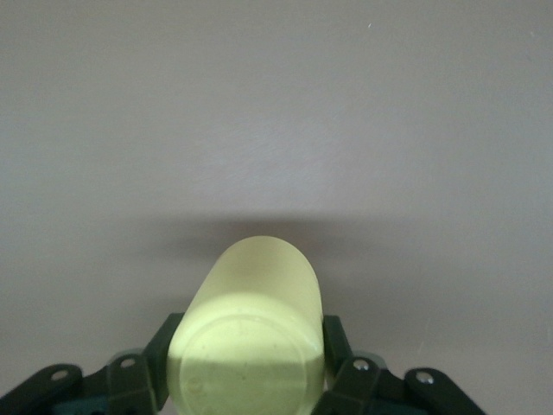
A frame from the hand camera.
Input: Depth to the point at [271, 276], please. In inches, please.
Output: Looks like 5.3 inches.
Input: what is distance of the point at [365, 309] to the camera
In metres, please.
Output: It's about 0.241 metres away.
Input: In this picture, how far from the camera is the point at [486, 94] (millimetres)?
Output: 237 millimetres or so.
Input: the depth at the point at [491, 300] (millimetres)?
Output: Roughly 241 millimetres from the viewpoint.
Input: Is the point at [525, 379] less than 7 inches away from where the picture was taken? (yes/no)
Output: No.
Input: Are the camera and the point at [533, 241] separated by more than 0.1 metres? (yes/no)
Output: Yes.
